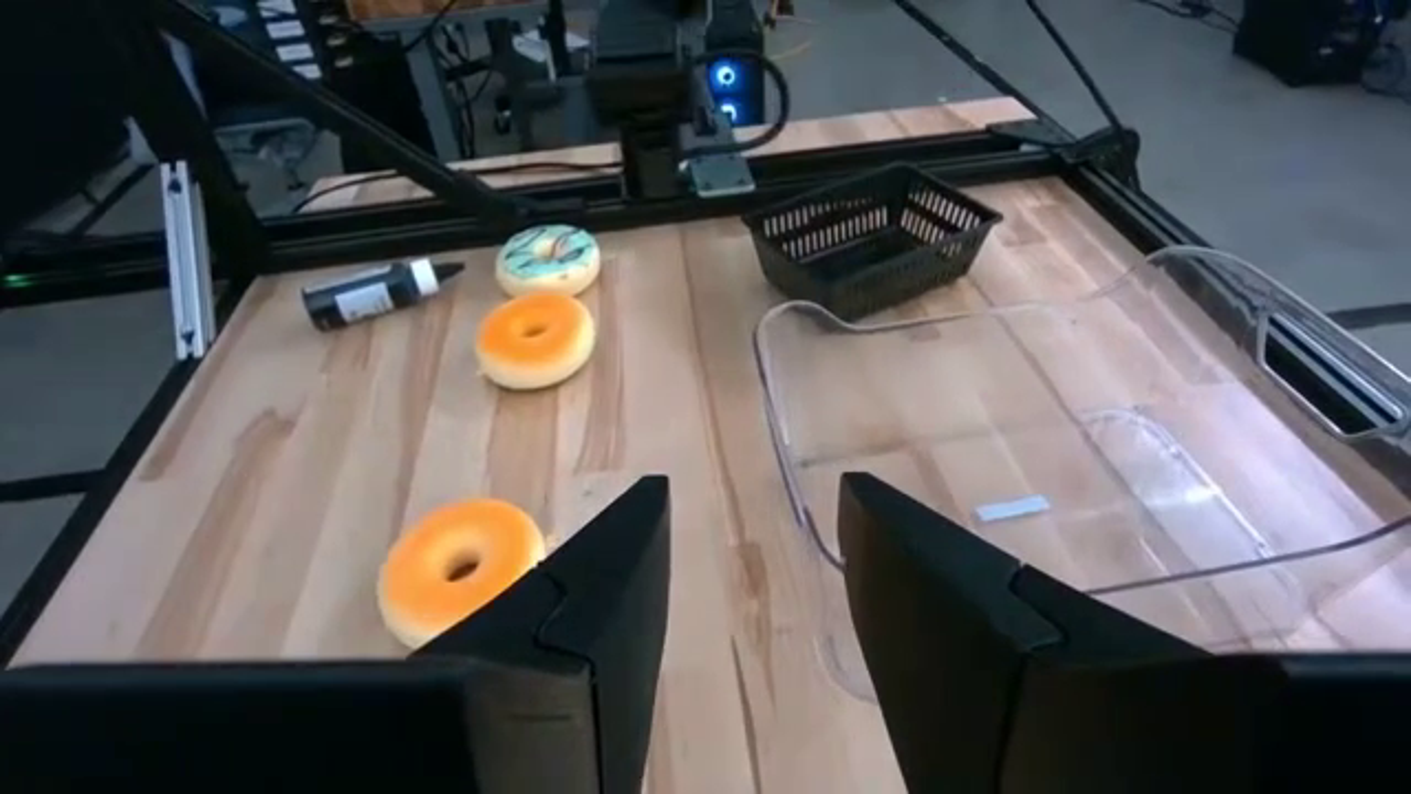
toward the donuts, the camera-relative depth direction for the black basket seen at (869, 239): closer
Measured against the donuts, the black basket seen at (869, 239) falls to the right in the image.
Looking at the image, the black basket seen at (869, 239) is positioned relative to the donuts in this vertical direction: up.
